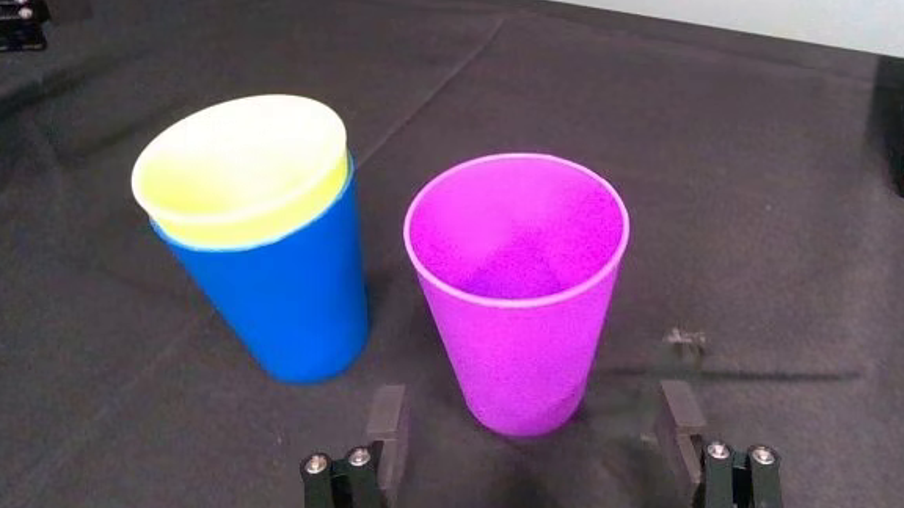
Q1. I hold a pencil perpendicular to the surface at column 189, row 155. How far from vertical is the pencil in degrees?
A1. ~72°

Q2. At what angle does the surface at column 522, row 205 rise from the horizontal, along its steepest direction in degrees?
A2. ~85°

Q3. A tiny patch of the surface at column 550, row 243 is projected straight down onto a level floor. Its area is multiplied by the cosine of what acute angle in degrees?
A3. ~85°

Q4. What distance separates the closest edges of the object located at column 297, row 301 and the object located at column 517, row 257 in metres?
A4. ~0.021 m

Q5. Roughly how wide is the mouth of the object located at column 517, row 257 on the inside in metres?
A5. ~0.059 m

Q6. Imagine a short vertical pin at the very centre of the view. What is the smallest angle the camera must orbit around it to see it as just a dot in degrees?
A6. ~45°

